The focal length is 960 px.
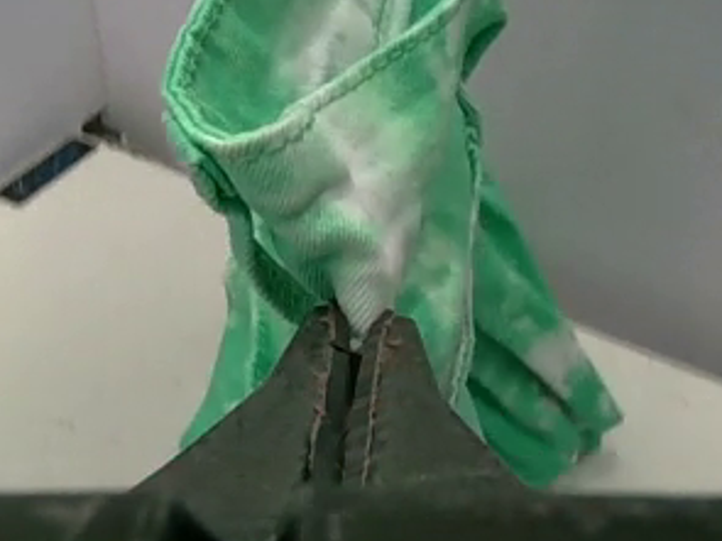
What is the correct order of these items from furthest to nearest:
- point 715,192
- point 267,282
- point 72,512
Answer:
point 715,192
point 267,282
point 72,512

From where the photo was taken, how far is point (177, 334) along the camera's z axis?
2.466ft

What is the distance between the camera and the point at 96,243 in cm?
82.7

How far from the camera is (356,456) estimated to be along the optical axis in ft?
0.300

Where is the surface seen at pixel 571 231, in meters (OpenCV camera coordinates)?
(0.175, -0.033, 0.792)

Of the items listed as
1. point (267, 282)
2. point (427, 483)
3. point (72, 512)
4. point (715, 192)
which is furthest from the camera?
point (715, 192)

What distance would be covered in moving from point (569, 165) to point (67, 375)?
0.415 metres

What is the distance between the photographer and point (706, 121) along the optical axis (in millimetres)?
679

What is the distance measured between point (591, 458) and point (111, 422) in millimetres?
341

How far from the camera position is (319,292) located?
5.71 inches

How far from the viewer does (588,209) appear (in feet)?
2.528

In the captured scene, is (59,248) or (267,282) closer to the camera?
(267,282)

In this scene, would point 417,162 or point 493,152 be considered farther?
point 493,152

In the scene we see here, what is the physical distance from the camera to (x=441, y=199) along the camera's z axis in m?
0.159

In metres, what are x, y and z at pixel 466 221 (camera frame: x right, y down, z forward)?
(0.018, -0.009, 0.164)

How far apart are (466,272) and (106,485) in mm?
540

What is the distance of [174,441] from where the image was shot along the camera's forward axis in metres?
0.678

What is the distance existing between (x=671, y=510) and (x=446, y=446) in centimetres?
5.9

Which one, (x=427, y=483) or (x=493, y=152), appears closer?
(x=427, y=483)

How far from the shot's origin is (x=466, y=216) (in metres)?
0.165

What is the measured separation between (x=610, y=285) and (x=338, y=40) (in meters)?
0.690

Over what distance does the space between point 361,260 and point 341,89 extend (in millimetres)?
26

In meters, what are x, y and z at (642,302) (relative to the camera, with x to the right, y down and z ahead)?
(0.238, 0.026, 0.802)
